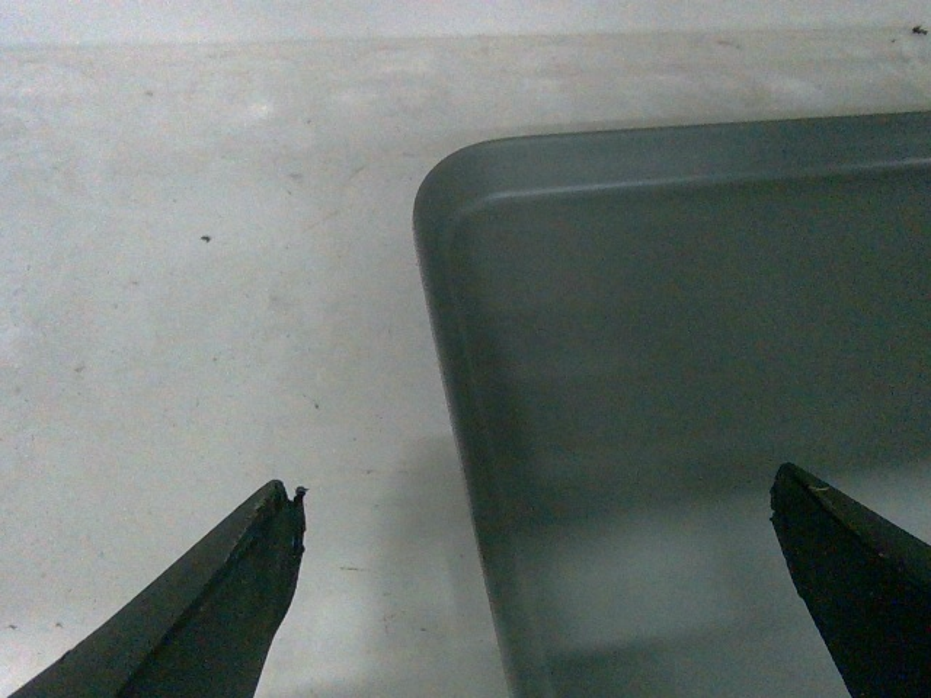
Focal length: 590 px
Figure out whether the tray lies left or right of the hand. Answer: Right
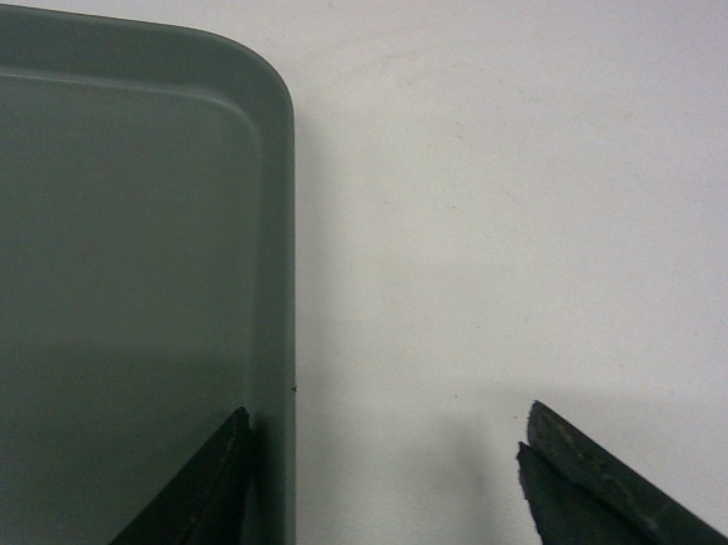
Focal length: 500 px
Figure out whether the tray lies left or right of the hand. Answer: Left
